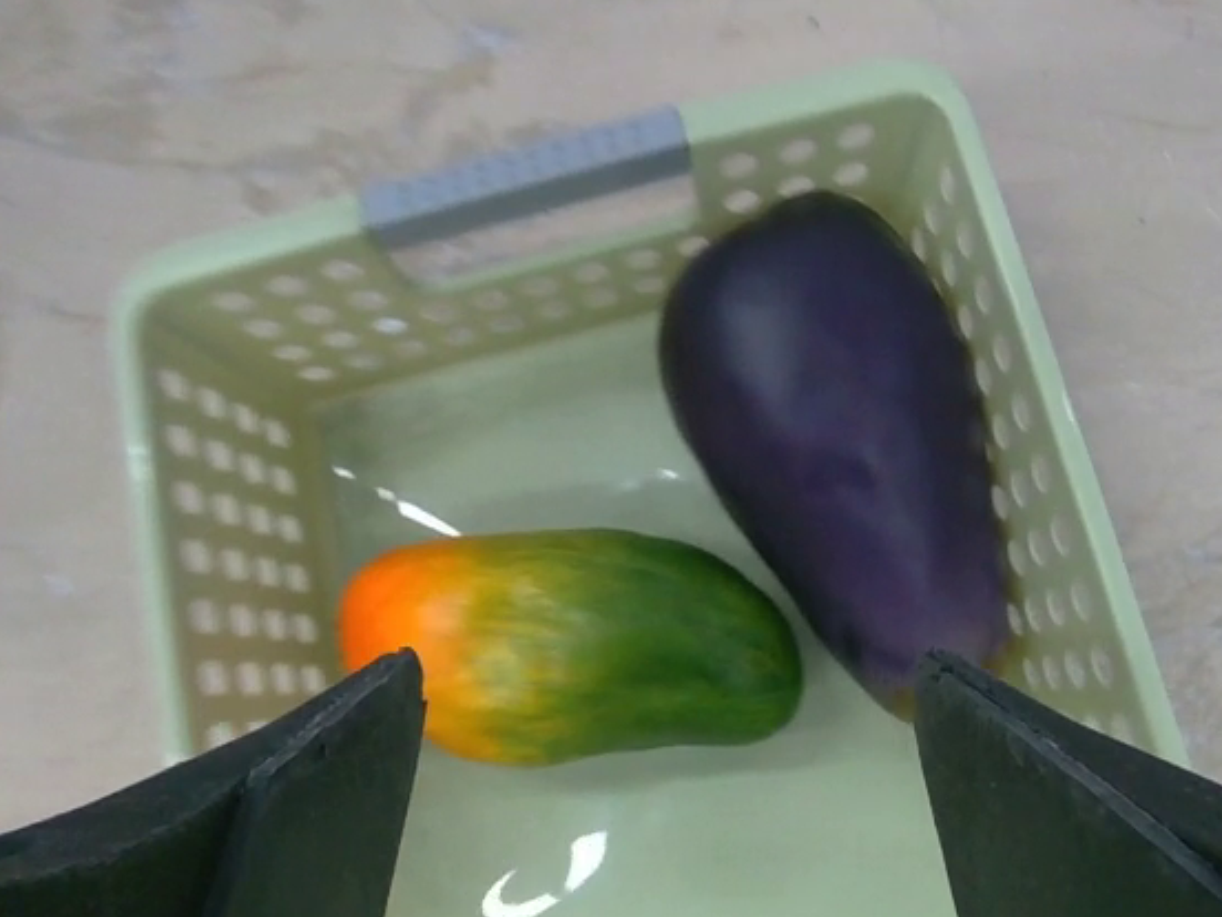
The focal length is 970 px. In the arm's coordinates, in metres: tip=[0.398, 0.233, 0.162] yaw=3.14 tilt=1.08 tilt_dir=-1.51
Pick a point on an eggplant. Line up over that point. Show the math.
Eggplant: at (822, 393)
Where the gripper would land: (713, 727)
Gap right in the picture ≈ 0.029 m
Gap up in the picture ≈ 0.074 m
Picture right, in the arm's axes = (cos(yaw), sin(yaw)) = (cos(3.14), sin(3.14)) = (-1.000, 0.002)
Picture up, in the arm's axes = (-sin(yaw), cos(yaw)) = (-0.002, -1.000)
Move = gap right · picture right + gap up · picture up = 0.029 · (-1.000, 0.002) + 0.074 · (-0.002, -1.000) = (-0.029, -0.074) m
Goal = tip + move = (0.398, 0.233) + (-0.029, -0.074) = (0.369, 0.159) m
Length of the move = √((-0.029)² + (-0.074)²) = 0.079 m
Lined up before the move (within 0.02 m)? 0.079 ≥ 0.02, so no
